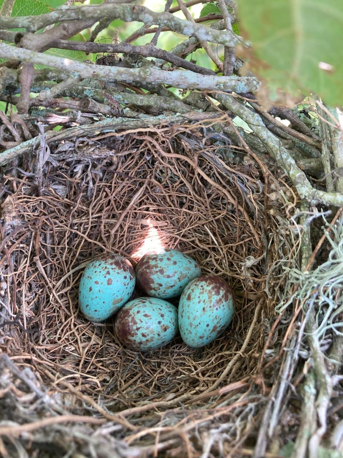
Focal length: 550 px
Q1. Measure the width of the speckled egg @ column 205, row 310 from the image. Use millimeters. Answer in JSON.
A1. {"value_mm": 17}

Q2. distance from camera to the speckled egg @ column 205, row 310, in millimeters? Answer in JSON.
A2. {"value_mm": 176}

